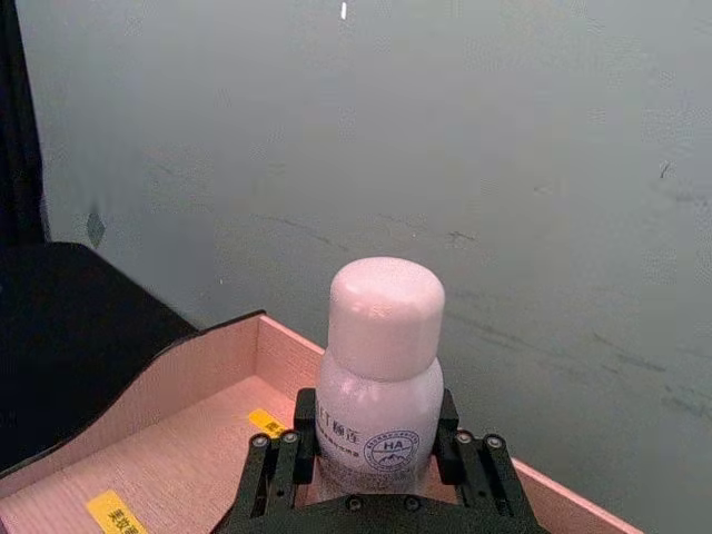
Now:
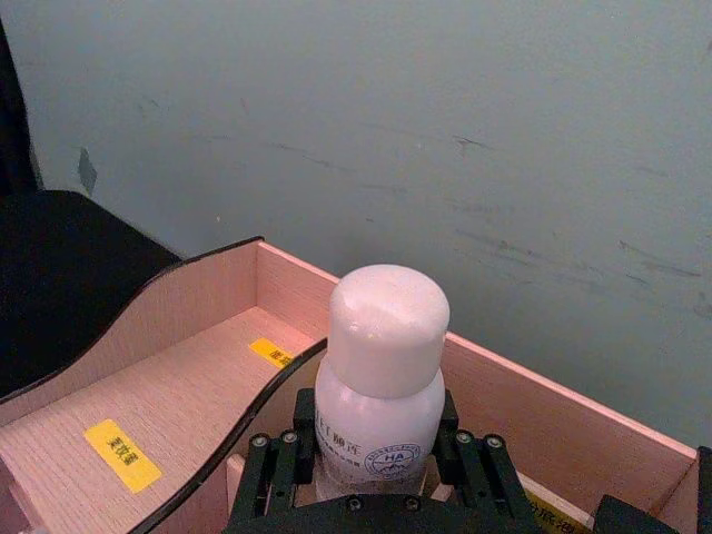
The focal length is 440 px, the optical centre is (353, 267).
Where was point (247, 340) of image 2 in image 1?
[245, 411]
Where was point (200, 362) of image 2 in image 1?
[200, 432]
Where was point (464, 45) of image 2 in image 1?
[455, 151]
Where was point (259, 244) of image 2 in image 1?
[261, 317]
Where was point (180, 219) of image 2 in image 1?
[183, 279]
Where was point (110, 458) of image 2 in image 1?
[111, 532]
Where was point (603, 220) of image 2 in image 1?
[578, 314]
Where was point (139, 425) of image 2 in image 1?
[140, 497]
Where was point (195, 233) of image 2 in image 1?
[197, 293]
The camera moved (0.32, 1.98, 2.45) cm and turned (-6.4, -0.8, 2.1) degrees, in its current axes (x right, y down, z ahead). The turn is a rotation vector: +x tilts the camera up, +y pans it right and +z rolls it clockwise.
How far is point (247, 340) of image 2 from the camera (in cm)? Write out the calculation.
In image 1: (245, 411)
Lens distortion: small
Without the rotation = (245, 411) rotated by (6.4, 0.8, -2.1) degrees = (259, 362)
Parallax in y = 362 - 340 = 22 px
Pixels from centre = 362 - 267 = 95 px
Depth = (focal length * move down - pixels from centre * move ahead) / parallax = (440 * 1.98 - 95 * 2.45) / 22 = (871.2 - 232.75) / 22 = 638.45 / 22 = 29.0 cm
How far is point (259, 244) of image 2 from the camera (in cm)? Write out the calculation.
In image 1: (261, 317)
Lens distortion: small
Without the rotation = (261, 317) rotated by (6.4, 0.8, -2.1) degrees = (269, 271)
Parallax in y = 271 - 244 = 27 px
Pixels from centre = 271 - 267 = 4 px
Depth = (focal length * move down - pixels from centre * move ahead) / parallax = (440 * 1.98 - 4 * 2.45) / 27 = (871.2 - 9.8) / 27 = 861.4 / 27 = 31.9 cm
